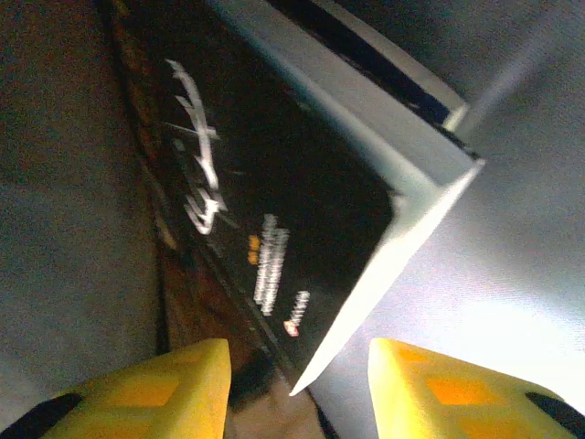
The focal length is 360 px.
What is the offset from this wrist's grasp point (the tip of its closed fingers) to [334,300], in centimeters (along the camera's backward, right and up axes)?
(-1.0, 1.0, 1.2)

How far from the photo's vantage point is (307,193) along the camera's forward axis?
9.3 centimetres

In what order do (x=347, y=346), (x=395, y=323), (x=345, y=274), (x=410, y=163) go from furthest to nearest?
(x=347, y=346) > (x=395, y=323) > (x=345, y=274) > (x=410, y=163)

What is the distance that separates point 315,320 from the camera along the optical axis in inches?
4.68

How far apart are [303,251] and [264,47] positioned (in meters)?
0.056

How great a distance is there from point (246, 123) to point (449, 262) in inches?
3.02

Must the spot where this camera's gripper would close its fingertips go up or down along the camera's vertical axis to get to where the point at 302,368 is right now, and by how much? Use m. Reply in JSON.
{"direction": "down", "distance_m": 0.027}

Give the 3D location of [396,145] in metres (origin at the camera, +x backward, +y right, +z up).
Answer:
(-0.072, 0.021, 0.016)

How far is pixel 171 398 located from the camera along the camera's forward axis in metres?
0.063

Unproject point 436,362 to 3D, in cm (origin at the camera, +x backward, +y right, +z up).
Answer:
(-7.4, 3.0, -2.9)

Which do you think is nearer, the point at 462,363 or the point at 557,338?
the point at 462,363

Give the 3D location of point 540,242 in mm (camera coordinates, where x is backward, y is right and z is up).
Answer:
(-91, 63, -5)

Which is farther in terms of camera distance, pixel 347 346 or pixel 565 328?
pixel 347 346

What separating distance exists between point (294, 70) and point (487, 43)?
0.050m

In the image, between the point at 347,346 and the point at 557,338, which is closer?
the point at 557,338

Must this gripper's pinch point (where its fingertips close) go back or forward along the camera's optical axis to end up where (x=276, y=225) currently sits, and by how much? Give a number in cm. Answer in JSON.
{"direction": "forward", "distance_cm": 2.3}

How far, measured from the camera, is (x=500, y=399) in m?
0.061

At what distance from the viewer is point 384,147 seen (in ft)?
0.236

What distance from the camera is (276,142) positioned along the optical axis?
3.78 inches

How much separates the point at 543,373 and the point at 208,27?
13.9 cm

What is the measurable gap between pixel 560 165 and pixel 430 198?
0.039 meters

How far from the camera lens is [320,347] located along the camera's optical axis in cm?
12.7

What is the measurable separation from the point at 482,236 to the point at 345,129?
2.22 inches

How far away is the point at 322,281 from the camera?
10.4 centimetres

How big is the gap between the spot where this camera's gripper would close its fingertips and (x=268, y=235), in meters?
0.045

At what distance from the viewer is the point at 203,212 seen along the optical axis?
0.178 metres

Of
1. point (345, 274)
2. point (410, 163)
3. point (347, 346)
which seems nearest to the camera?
point (410, 163)
